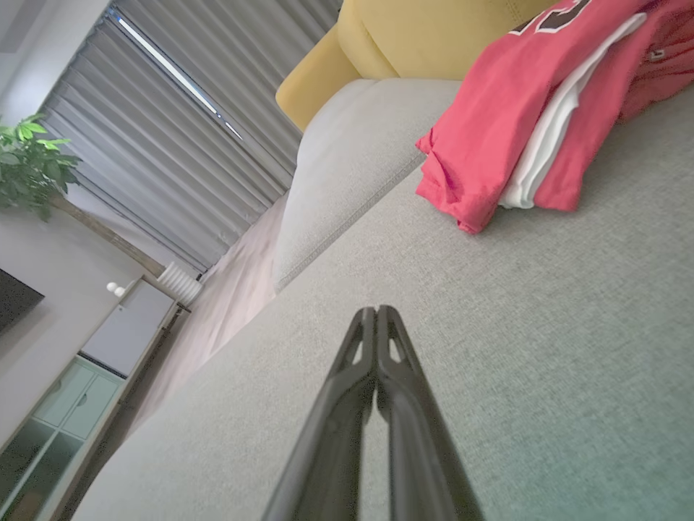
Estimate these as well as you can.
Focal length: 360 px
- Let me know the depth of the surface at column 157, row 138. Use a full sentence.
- By my estimate, the surface at column 157, row 138 is 3.54 m from the camera.
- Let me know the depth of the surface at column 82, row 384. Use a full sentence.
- By my estimate, the surface at column 82, row 384 is 2.03 m from the camera.
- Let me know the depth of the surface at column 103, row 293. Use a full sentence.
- By my estimate, the surface at column 103, row 293 is 2.95 m from the camera.
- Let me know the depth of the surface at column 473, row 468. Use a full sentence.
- By my estimate, the surface at column 473, row 468 is 0.14 m from the camera.
